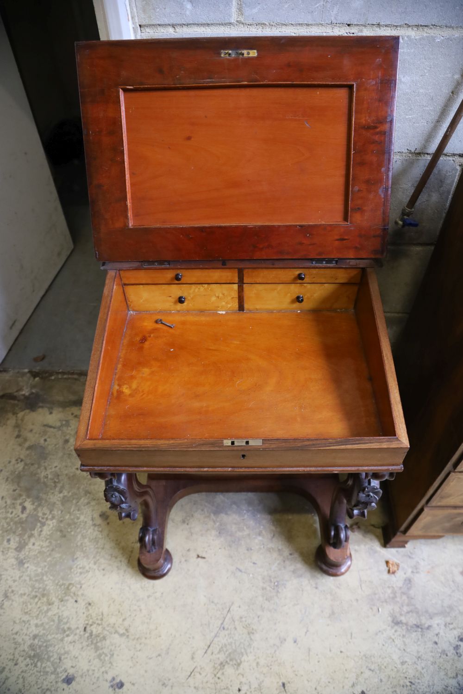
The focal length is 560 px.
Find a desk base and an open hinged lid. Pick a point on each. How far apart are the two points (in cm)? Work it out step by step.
Desk base: pixel (304, 485), depth ≈ 128.2 cm
Open hinged lid: pixel (238, 147), depth ≈ 97.3 cm
Difference in the image plane ≈ 67.7 cm
Depth difference = 128.2 − 97.3 = 30.9 cm
Straight-line distance = √(difference in the image plane² + depth difference²) = √(67.7² + 30.9²) = 74.4 cm
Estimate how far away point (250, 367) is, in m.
0.993
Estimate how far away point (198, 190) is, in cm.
99.0
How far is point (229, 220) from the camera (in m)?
0.997
